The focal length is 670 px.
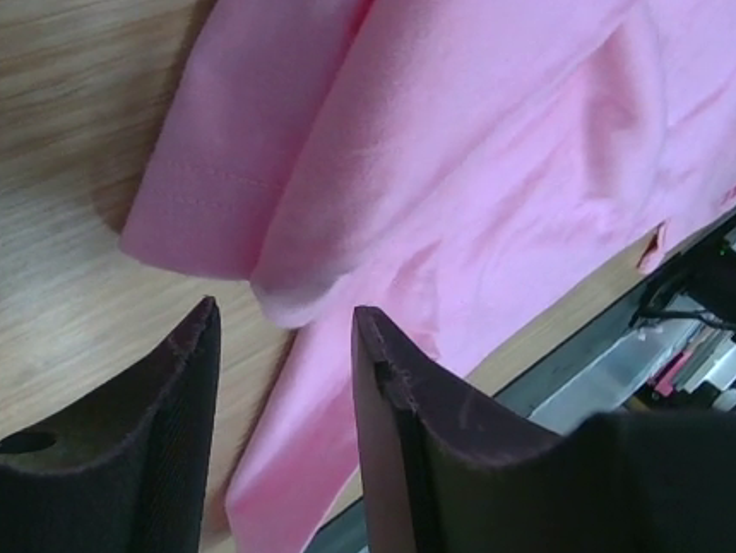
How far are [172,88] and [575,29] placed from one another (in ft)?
0.31

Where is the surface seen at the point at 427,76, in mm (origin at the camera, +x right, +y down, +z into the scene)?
(10, -35, 118)

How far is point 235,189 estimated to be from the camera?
13.7 cm

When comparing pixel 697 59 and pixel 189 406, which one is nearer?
pixel 189 406

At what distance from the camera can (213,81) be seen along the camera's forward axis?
0.412 feet

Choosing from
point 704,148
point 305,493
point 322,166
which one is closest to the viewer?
point 322,166

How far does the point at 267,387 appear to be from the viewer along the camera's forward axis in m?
0.25

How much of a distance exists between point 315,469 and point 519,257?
0.14 metres

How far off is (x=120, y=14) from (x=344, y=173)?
0.157ft

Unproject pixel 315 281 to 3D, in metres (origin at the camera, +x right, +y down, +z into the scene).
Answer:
(-0.011, 0.001, 0.134)

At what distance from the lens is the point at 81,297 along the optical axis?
0.488 ft

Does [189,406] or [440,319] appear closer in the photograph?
[189,406]

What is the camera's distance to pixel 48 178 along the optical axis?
0.399 feet

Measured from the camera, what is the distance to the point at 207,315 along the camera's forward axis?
12.9 cm

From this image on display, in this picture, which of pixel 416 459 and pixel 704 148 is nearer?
pixel 416 459

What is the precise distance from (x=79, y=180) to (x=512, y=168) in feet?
0.57

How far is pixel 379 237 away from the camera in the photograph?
0.433ft

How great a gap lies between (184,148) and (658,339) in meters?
0.81

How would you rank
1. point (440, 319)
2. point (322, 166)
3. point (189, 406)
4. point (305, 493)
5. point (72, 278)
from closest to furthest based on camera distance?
point (189, 406)
point (322, 166)
point (72, 278)
point (305, 493)
point (440, 319)

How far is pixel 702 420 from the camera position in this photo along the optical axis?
37 mm

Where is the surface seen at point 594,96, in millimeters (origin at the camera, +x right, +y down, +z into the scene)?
(85, -68, 257)

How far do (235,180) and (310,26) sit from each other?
3.5cm

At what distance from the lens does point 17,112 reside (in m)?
0.11
